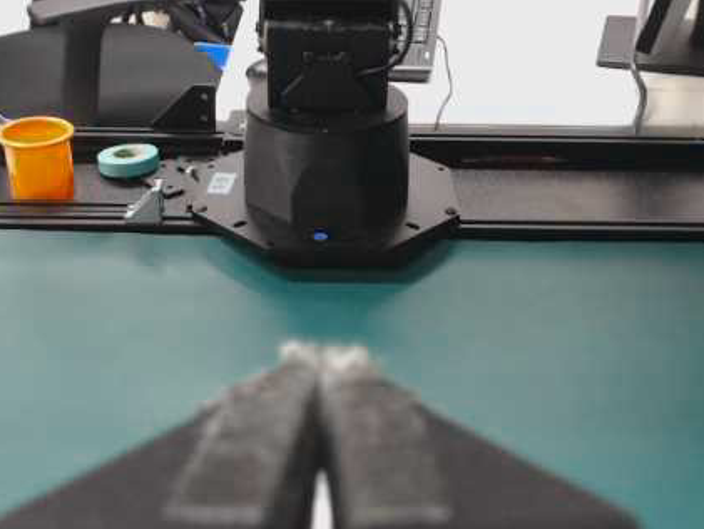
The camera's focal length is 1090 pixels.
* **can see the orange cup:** true
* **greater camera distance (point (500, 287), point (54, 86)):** point (54, 86)
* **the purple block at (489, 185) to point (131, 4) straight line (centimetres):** not in frame
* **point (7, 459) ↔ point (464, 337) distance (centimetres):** 29.9
